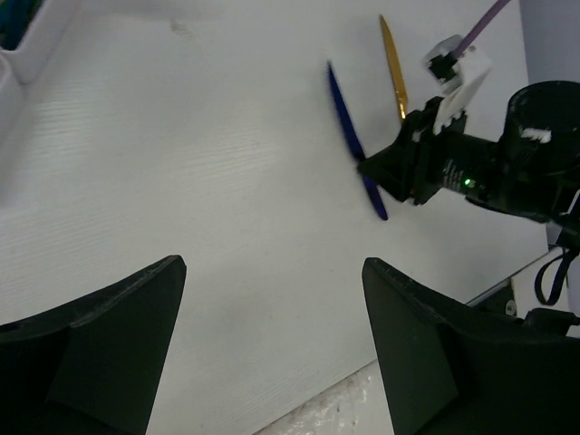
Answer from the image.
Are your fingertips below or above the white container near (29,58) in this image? Below
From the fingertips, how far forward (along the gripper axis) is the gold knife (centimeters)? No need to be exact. 36 centimetres
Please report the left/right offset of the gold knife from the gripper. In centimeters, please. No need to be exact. Right 16 centimetres
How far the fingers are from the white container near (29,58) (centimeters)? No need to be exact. 24 centimetres
